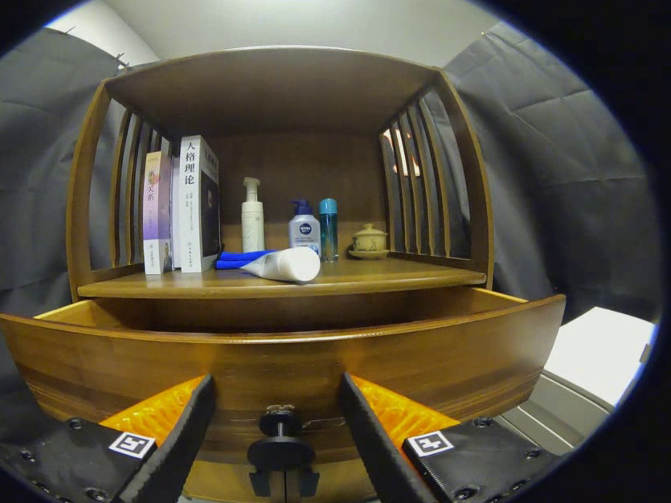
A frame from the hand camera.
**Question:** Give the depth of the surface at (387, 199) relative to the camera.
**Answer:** 624 millimeters.

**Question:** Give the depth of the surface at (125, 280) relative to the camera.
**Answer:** 280 millimeters.

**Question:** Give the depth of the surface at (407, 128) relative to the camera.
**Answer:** 486 millimeters.

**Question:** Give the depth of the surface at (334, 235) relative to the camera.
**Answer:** 529 millimeters.

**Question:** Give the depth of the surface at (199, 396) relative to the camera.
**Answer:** 98 millimeters.

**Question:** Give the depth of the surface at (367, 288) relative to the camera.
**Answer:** 276 millimeters.

